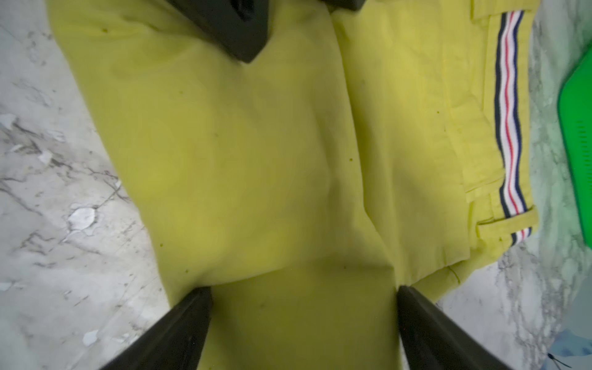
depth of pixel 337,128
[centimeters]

9.7 centimetres

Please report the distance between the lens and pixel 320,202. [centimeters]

9.8 centimetres

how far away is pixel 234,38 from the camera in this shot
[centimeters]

7.7 centimetres

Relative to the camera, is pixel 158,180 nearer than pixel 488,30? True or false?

true

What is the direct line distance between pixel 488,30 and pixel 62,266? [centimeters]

30.5 centimetres

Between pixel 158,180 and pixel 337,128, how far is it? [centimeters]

7.8 centimetres

